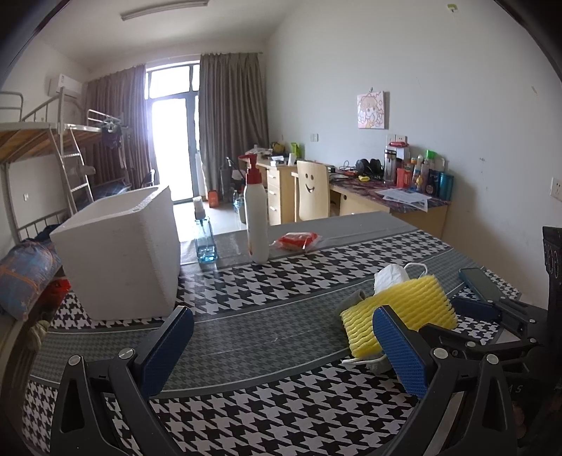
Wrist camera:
depth from camera for pixel column 345, row 255
[1] 0.3 m [2] 0.8 m [3] 0.4 m [4] 0.6 m
Answer: 3
Identify the one closer to the camera: pixel column 405, row 90 or pixel column 174, row 126.
[1] pixel column 174, row 126 [2] pixel column 405, row 90
Answer: 2
I'd like to know the distance between pixel column 364, row 101 and pixel column 345, row 255.
[1] 1.5 m [2] 3.2 m
Answer: 1
Tell me by how much pixel column 222, row 219 is farther from the camera than pixel column 317, row 132.
[1] 1.5 m [2] 0.7 m [3] 0.2 m [4] 0.3 m
Answer: 2
Please report the distance between the lens and pixel column 364, row 101.
[1] 0.8 m [2] 1.3 m
Answer: 2
Estimate, in the real 3D scene, the distance from pixel column 222, row 219 to pixel column 405, row 90.
[1] 8.7 m [2] 4.7 m [3] 16.3 m [4] 2.5 m
Answer: 4
Can you tell how far pixel column 407, row 269 is from the camera?
[1] 0.4 m [2] 0.2 m [3] 0.5 m [4] 0.3 m
Answer: 1
